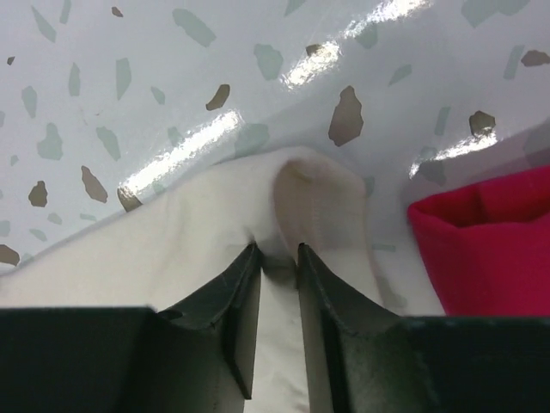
Looking through the camera, the cloth at (482, 232) is about 0.11 meters away.
The lateral offset of the cloth at (482, 232) from the gripper fingertips is 0.07 meters right.
